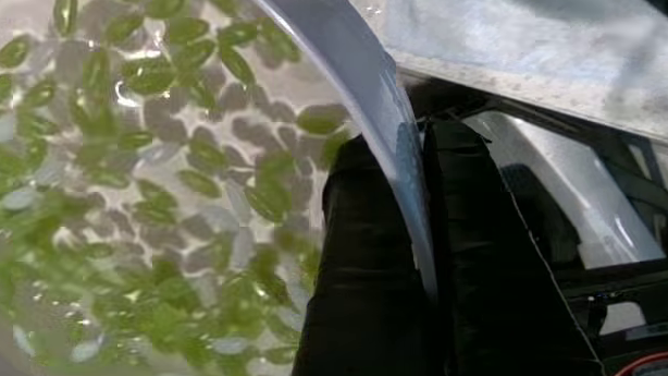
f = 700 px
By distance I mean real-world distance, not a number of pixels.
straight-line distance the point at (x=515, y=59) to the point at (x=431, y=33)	1.7 inches
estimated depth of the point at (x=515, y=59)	13.3 inches
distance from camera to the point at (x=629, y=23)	12.0 inches
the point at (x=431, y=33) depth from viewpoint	13.6 inches
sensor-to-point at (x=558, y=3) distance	12.4 inches
